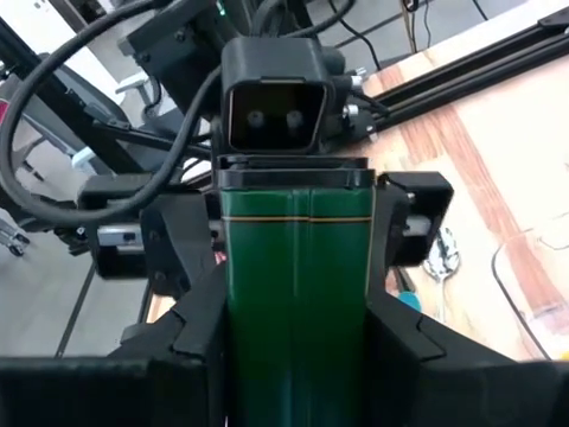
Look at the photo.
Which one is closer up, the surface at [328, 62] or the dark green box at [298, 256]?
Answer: dark green box at [298, 256]
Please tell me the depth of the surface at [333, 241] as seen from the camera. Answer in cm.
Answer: 7
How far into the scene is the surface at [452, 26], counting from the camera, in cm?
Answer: 222
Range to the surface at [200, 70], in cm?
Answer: 22
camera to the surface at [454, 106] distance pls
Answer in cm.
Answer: 60
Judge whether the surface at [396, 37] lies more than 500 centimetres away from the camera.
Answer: no
